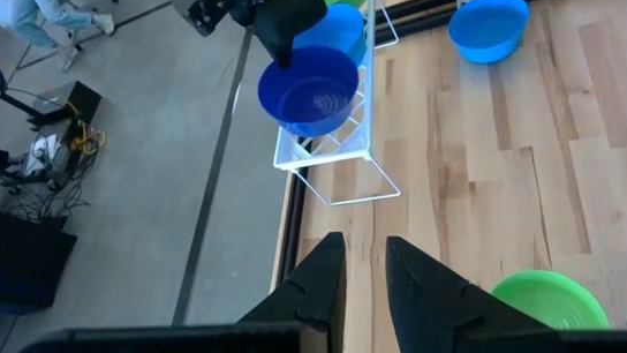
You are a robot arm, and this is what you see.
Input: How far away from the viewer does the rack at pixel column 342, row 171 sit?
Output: The rack at pixel column 342, row 171 sits about 63.9 centimetres away.
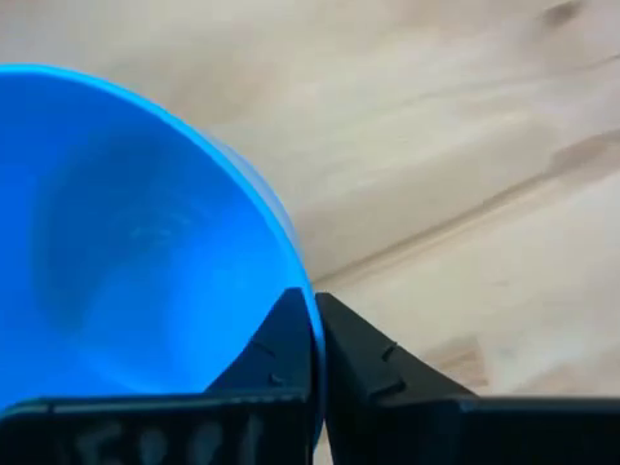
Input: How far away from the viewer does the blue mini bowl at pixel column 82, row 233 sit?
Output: The blue mini bowl at pixel column 82, row 233 sits about 13.4 centimetres away.
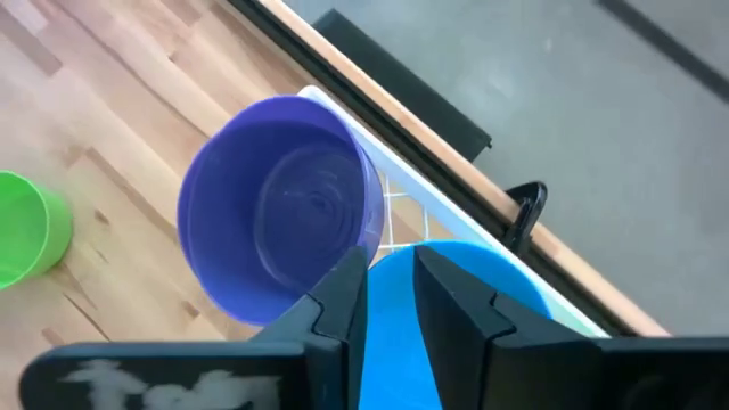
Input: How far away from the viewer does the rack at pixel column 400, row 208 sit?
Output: The rack at pixel column 400, row 208 sits about 40.3 centimetres away.
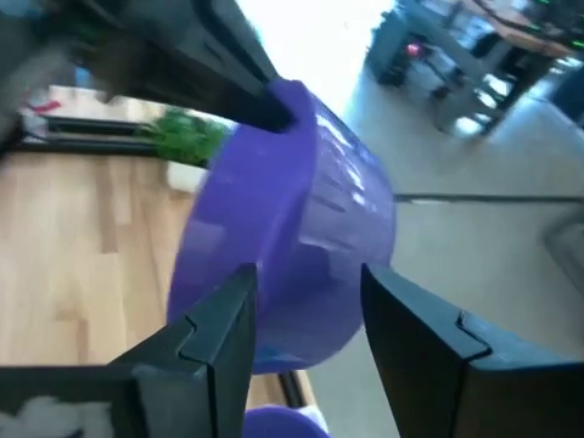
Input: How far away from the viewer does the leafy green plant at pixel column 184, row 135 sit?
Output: The leafy green plant at pixel column 184, row 135 sits about 59.7 centimetres away.
